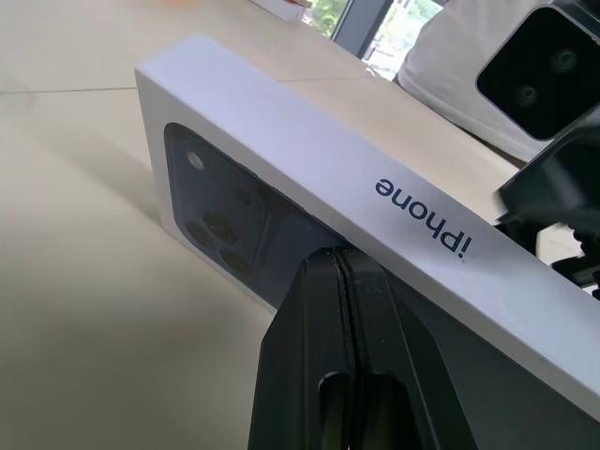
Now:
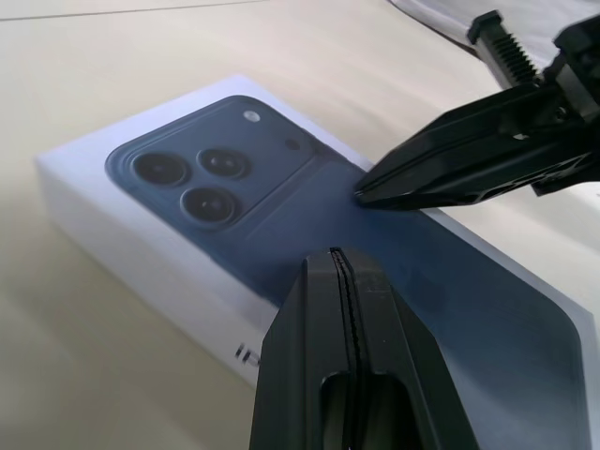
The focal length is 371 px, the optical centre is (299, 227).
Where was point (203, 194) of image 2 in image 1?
moved
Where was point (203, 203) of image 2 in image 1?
moved
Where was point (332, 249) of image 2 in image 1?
on the gripper
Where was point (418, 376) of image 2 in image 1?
on the gripper
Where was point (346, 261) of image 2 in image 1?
on the gripper
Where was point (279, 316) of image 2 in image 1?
on the gripper
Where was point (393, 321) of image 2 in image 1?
on the gripper
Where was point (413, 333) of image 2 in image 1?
on the gripper
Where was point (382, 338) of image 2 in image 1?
on the gripper
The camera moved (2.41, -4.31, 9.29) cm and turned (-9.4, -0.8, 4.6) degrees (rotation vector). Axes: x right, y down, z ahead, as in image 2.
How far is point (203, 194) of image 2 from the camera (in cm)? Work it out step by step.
Match in image 1: it moved, so can't triangulate
Depth by eye ≈ 11.3 cm
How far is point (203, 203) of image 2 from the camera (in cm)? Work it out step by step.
Match in image 1: it moved, so can't triangulate
Depth by eye ≈ 11.0 cm
